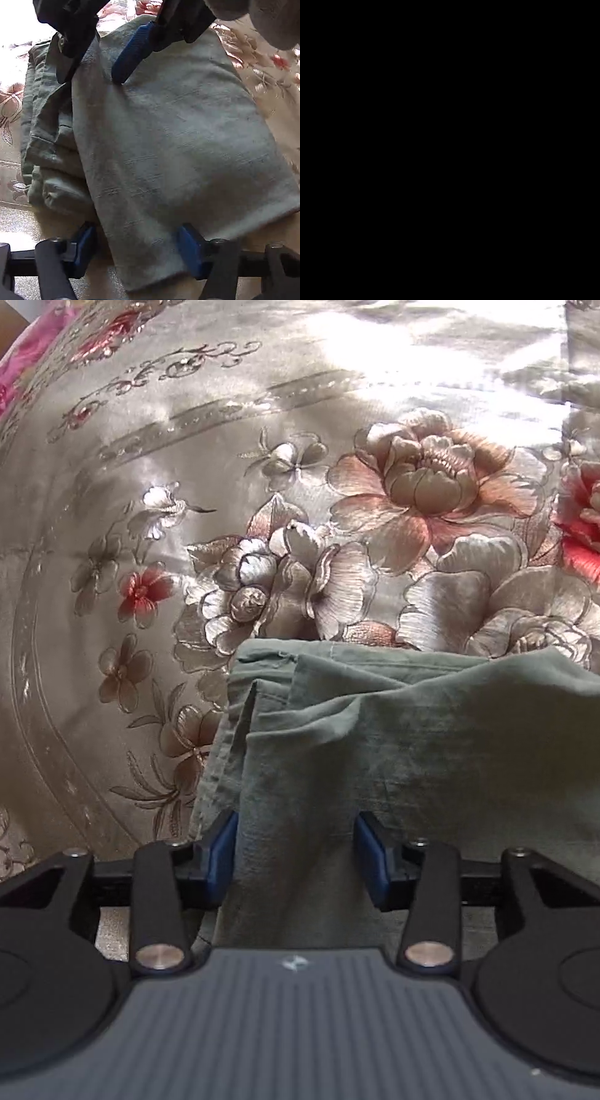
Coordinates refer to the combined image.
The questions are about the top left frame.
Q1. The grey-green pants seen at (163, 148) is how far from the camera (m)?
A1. roughly 0.169 metres

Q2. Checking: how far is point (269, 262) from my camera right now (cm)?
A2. roughly 7.9 centimetres

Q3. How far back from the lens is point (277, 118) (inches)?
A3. roughly 10.3 inches

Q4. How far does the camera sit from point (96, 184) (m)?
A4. roughly 0.141 metres

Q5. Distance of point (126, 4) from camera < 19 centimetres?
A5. no

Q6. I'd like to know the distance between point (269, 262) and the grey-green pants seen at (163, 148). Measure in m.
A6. roughly 0.104 metres

